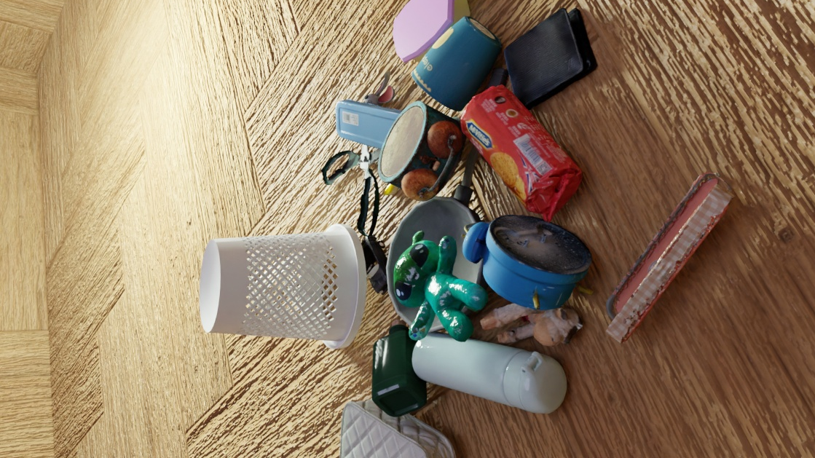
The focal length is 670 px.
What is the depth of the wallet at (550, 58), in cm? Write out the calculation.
Endpoints: (509, 80), (587, 32)
True size: about 11.0 cm
Size in pixels = sqrt((587 - 509)^2 + (80 - 32)^2) = 92 px
Depth = focal length * true size / size in pixels = 670 * 11.0 / 92 = 80.1 cm
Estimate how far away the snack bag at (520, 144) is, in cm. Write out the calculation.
Endpoints: (472, 98), (566, 202)
True size: about 16.5 cm
Size in pixels = sqrt((566 - 472)^2 + (202 - 98)^2) = 140 px
Depth = focal length * true size / size in pixels = 670 * 16.5 / 140 = 79.0 cm
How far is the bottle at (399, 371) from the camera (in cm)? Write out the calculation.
Endpoints: (391, 326), (413, 412)
True size: about 12.1 cm
Size in pixels = sqrt((413 - 391)^2 + (412 - 326)^2) = 89 px
Depth = focal length * true size / size in pixels = 670 * 12.1 / 89 = 91.1 cm
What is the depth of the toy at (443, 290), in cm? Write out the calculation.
Endpoints: (419, 230), (419, 339)
True size: about 13.2 cm
Size in pixels = 339 - 230 = 109 px
Depth = focal length * true size / size in pixels = 670 * 13.2 / 109 = 81.1 cm
